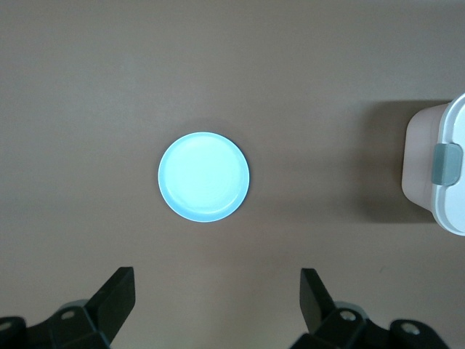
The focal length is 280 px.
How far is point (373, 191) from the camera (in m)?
0.60
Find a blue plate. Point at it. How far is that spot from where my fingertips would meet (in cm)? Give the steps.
Where the fingertips would meet: pixel (217, 284), depth ≈ 16.4 cm
Blue plate: pixel (204, 177), depth ≈ 59.1 cm
Forward = object depth − fingertip depth = 59.1 − 16.4 = 42.7 cm
Right of the fingertips ≈ -5.3 cm
Down from the fingertips ≈ -6.3 cm
Total distance = √(forward² + right² + down²) = √(42.7² + (-5.3)² + (-6.3)²) = 43.5 cm
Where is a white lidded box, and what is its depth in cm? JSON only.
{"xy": [425, 163], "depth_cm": 48.9}
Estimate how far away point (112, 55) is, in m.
0.55
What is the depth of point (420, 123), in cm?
51.8
